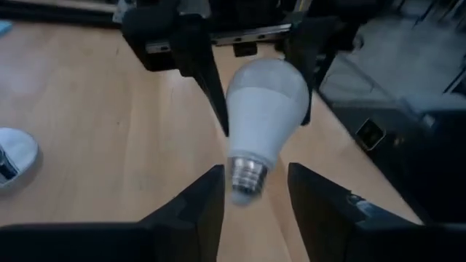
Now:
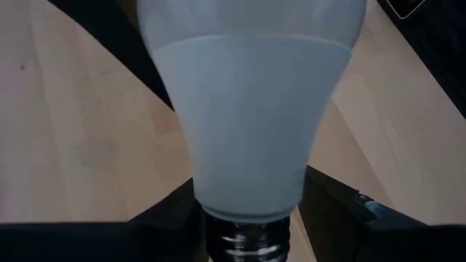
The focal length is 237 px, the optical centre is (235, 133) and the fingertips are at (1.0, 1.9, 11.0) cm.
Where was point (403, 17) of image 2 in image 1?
[369, 149]
